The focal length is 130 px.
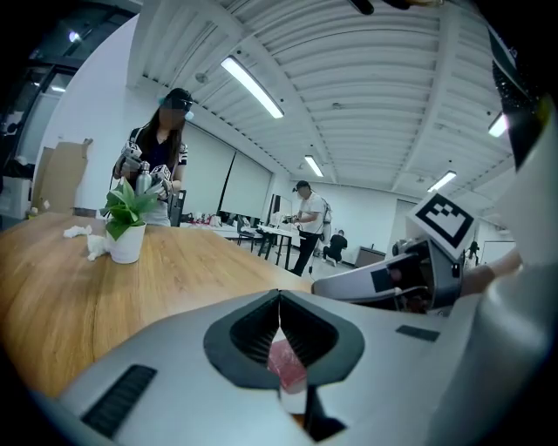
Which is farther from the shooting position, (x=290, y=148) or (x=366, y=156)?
(x=290, y=148)

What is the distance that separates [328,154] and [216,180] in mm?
3022

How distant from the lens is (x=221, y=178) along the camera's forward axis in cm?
337.5

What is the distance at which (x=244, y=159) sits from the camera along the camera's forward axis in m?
3.752

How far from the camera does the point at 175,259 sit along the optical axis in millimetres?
338

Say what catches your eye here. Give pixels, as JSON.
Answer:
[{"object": "meat", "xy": [285, 367]}]

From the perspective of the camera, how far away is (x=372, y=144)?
6.976 feet

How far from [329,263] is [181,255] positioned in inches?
161.23

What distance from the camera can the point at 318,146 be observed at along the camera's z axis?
8.588 feet

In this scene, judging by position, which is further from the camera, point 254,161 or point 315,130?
point 254,161

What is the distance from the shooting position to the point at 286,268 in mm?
2253

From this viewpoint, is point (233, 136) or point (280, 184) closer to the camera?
point (233, 136)

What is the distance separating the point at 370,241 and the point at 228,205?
448.9cm

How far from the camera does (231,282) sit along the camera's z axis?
32.0cm

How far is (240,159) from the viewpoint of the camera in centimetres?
365.0

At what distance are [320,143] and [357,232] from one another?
9.504 feet

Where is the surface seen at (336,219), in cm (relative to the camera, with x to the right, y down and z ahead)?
(199.7, -20.1, 422.5)

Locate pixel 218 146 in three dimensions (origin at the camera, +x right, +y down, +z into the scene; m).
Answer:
(-1.564, -2.069, 3.004)
